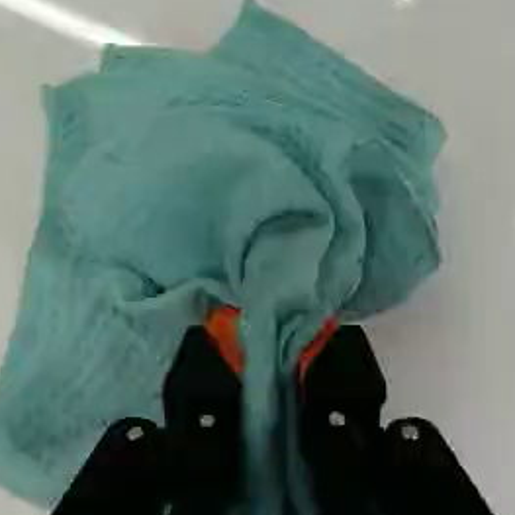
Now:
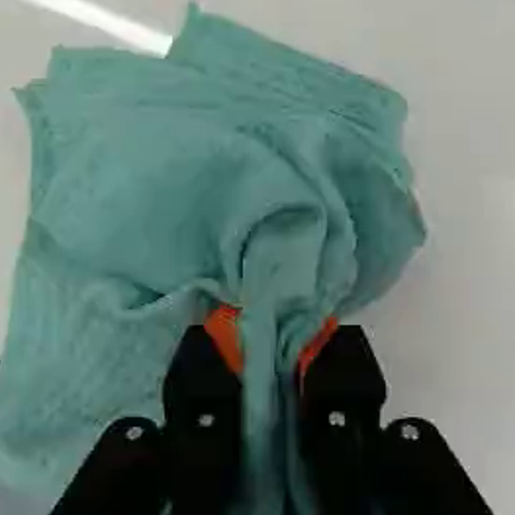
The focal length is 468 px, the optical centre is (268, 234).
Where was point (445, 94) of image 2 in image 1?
[470, 265]
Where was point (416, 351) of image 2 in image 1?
out of view
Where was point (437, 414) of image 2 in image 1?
out of view
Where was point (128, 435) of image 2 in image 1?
on the gripper
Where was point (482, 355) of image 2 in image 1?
out of view
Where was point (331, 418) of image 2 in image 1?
on the gripper
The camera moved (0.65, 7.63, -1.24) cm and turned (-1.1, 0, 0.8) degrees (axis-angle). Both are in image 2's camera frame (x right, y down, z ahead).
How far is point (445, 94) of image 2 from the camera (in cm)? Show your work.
Match in image 1: (470, 265)
Lens distortion: small
With the camera's turn undone = (470, 265) rotated by (1.1, 0, -0.8) degrees = (470, 253)
Disparity in y = 253 - 94 = 159 px
Pixels from centre = 253 - 234 = 19 px
Depth = (focal length * move down - pixels from centre * move ahead) / disparity = (468 * 7.63 - 19 * (-1.24)) / 159 = (3570.84 - (-23.56)) / 159 = 3594.4 / 159 = 22.6 cm
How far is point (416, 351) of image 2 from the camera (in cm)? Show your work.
Match in image 1: out of view, so can't triangulate
Depth ≈ 20.4 cm
